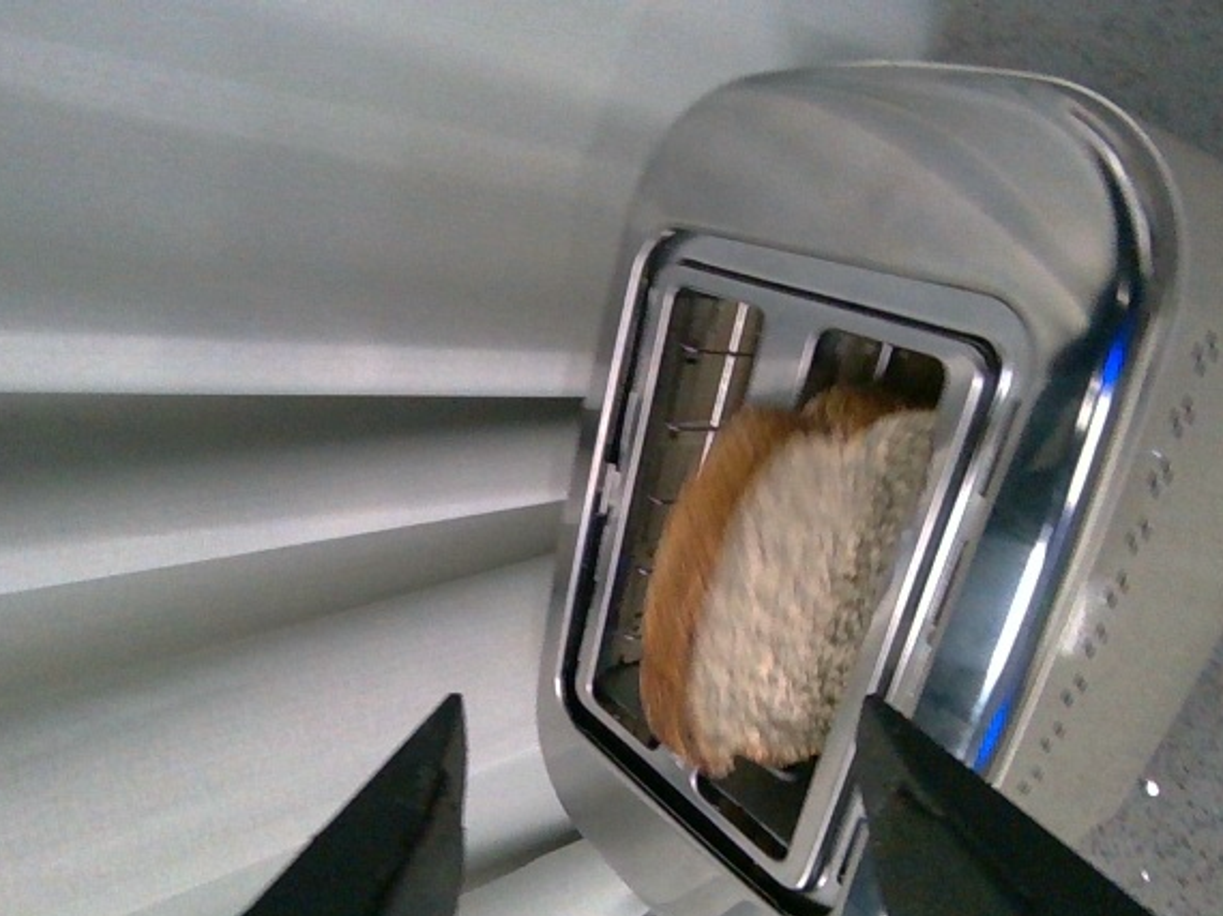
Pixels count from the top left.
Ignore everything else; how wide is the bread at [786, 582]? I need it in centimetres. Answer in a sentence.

The width of the bread at [786, 582] is 5.4 centimetres.

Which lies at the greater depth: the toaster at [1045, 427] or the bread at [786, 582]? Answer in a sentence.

Depth comparison of the toaster at [1045, 427] and the bread at [786, 582]: the farther is the bread.

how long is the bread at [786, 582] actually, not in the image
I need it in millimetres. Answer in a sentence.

Judging from the image, the bread at [786, 582] is about 106 millimetres long.

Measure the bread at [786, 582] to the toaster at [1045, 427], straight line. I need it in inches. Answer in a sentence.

The toaster at [1045, 427] lies at a distance from the bread at [786, 582] of about 2.5 inches.

